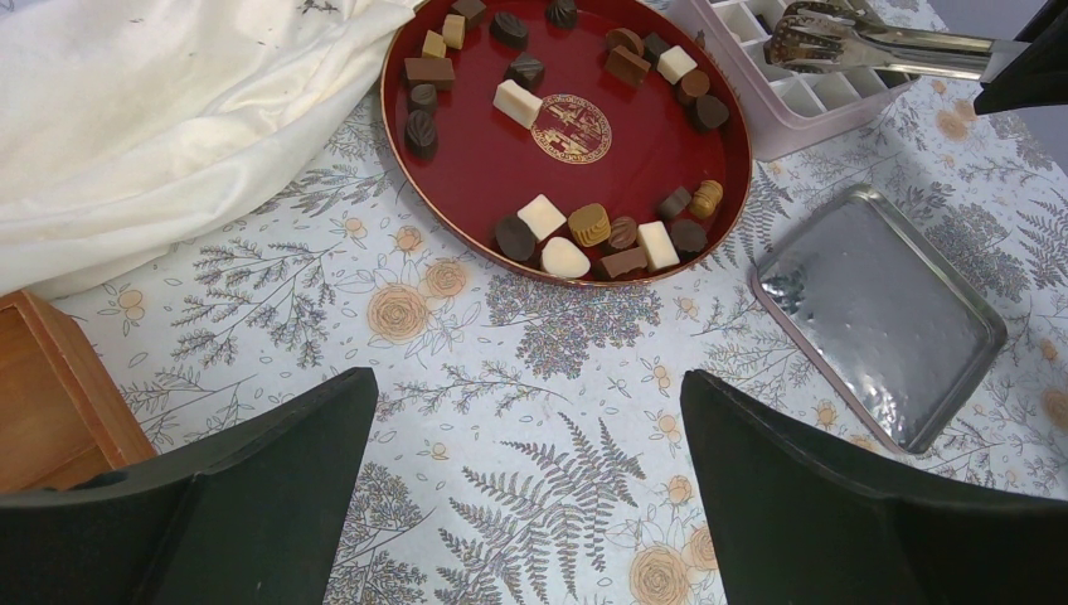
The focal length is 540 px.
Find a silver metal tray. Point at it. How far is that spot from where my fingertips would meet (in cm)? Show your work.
Where the fingertips would meet: pixel (529, 377), depth ≈ 14.9 cm
Silver metal tray: pixel (880, 311), depth ≈ 45.1 cm
Forward = object depth − fingertip depth = 45.1 − 14.9 = 30.2 cm
Right of the fingertips ≈ 29.1 cm
Down from the fingertips ≈ -1.6 cm
Distance = √(forward² + right² + down²) = √(30.2² + 29.1² + (-1.6)²) = 42.0 cm
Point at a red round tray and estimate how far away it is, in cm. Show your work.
Location: (491, 169)
Edges: (391, 142), (748, 142)
Size in the image = 748 − 391 = 357 px
Physical size ≈ 29.4 cm
Depth = focal length × physical size / size in the image = 540 × 29.4 / 357 = 44.5 cm
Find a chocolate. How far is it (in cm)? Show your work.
Location: (421, 131)
Edges: (421, 110), (421, 158)
Size in the image = 158 − 110 = 48 px
Physical size ≈ 3.6 cm
Depth = focal length × physical size / size in the image = 540 × 3.6 / 48 = 40.5 cm
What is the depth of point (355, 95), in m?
0.374
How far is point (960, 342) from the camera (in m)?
0.459
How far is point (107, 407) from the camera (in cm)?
27.4
